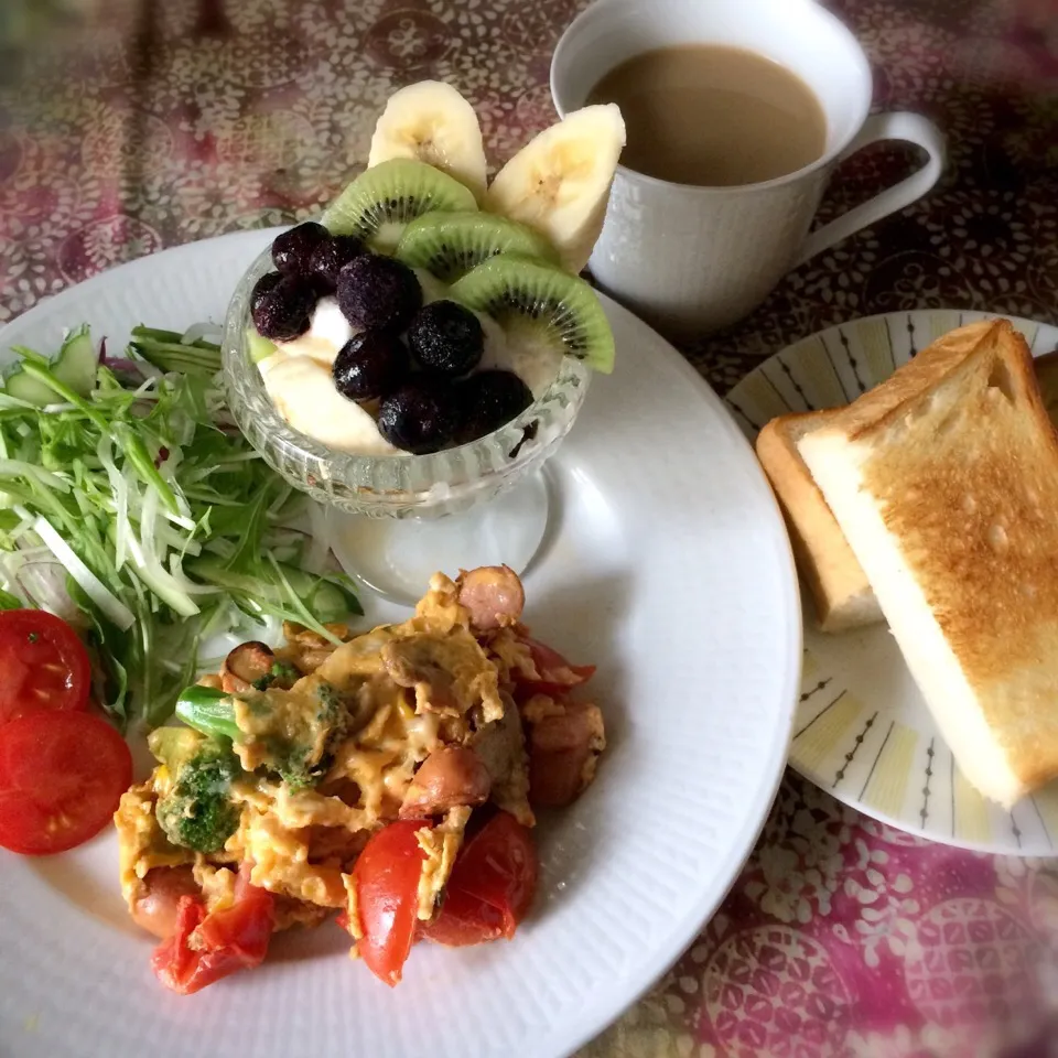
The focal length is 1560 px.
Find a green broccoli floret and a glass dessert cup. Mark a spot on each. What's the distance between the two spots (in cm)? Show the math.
Green broccoli floret: pixel (273, 726), depth ≈ 39.8 cm
Glass dessert cup: pixel (411, 488), depth ≈ 42.3 cm
Offset in the image plane ≈ 7.0 cm
Depth offset = 42.3 − 39.8 = 2.5 cm
Total distance = √(offset in the image plane² + depth offset²) = √(7.0² + 2.5²) = 7.4 cm
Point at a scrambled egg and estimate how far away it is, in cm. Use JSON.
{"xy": [359, 769], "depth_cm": 40.2}
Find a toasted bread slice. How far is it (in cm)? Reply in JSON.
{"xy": [816, 528], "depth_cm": 46.9}
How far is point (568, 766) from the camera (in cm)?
42.6
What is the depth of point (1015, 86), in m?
0.597
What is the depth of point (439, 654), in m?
0.414
